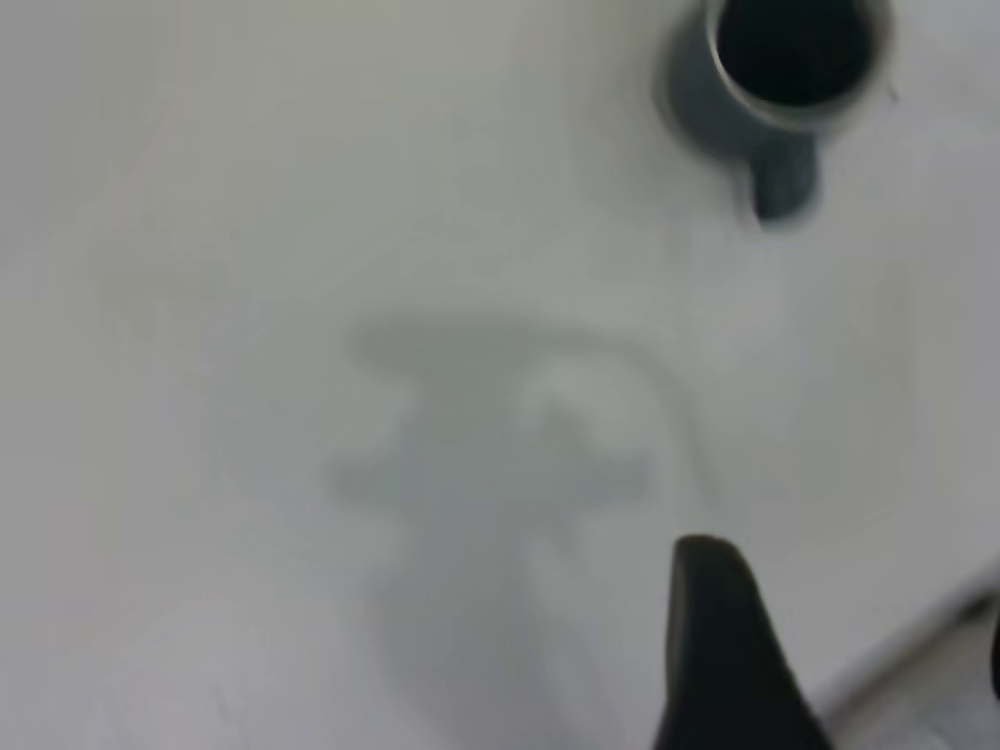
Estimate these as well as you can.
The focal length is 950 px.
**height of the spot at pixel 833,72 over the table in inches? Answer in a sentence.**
It's 2.7 inches up.

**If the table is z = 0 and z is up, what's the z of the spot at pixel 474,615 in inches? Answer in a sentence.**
Its height is 0.0 inches.

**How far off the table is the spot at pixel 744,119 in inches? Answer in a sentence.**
It's 3.3 inches up.

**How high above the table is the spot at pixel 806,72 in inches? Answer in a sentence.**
It's 2.4 inches up.

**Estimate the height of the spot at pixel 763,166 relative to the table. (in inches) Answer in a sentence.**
Its height is 1.9 inches.

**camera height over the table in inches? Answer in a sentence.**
It's 20.2 inches up.

